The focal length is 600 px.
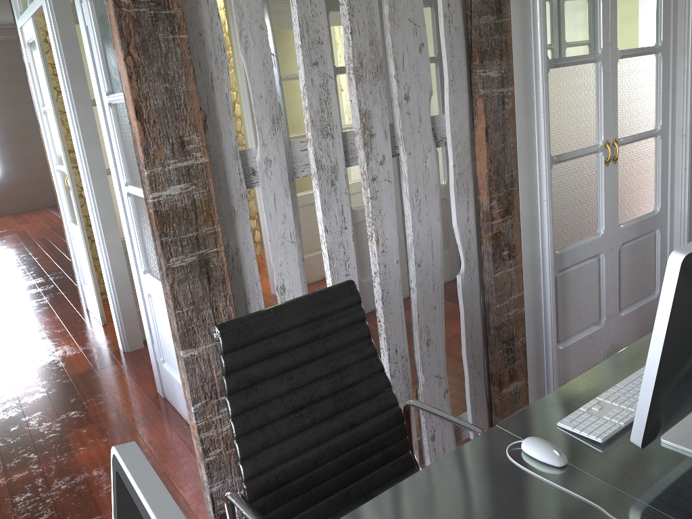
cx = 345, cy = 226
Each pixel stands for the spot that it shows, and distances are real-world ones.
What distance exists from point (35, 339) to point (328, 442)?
354 cm

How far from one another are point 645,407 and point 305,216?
372 cm

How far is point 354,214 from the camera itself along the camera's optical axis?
3.91 m

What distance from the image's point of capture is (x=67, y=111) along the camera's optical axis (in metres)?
3.57

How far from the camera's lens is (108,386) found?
3.47 m

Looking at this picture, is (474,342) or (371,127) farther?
(474,342)

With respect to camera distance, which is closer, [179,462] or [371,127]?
[371,127]

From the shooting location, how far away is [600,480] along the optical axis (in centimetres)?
120

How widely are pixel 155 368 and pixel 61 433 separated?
1.77 feet

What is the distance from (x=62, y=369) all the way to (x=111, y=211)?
1049 mm

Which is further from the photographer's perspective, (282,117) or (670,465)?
(282,117)

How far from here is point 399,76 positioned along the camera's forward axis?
206 centimetres

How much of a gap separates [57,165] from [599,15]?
377 centimetres

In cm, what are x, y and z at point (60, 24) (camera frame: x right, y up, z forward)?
(-164, 115, 343)

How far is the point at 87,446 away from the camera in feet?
9.45

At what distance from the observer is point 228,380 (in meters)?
1.45

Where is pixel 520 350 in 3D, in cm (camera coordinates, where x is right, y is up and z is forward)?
(75, -54, 258)

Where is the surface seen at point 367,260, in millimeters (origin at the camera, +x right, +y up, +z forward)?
(144, -233, 4042)

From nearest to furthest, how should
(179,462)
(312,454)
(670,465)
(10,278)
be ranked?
(670,465), (312,454), (179,462), (10,278)

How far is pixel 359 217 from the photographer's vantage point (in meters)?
3.93

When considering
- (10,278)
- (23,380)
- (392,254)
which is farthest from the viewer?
(10,278)

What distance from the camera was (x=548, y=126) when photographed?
2443 mm

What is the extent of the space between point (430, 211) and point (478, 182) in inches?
10.8
